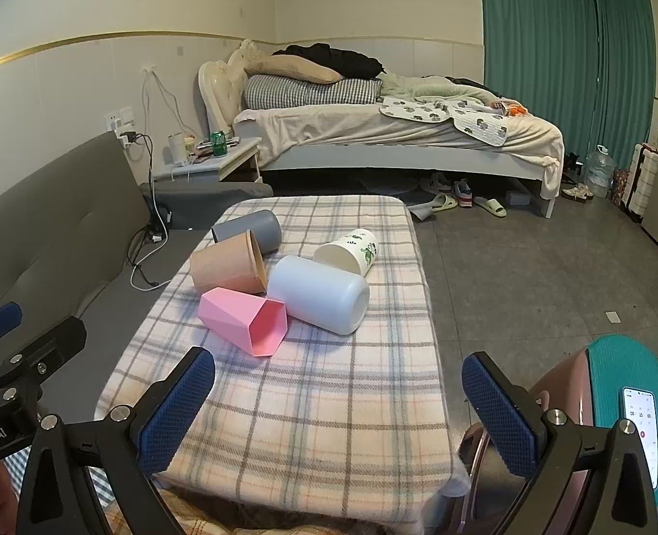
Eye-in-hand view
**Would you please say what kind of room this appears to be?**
A bedroom with a sofa

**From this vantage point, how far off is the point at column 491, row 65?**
Depth: 218.4 cm.

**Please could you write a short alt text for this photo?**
Several cup-shaped containers lie on their sides on a plaid-covered surface between two gripper jaws, with a bed behind.

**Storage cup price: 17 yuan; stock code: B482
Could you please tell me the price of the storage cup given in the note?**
17 yuan

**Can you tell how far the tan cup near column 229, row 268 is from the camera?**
The tan cup near column 229, row 268 sits about 35.8 cm away.

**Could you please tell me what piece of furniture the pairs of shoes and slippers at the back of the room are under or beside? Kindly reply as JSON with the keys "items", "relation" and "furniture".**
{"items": "shoes and slippers", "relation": "under or beside", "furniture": "bed"}

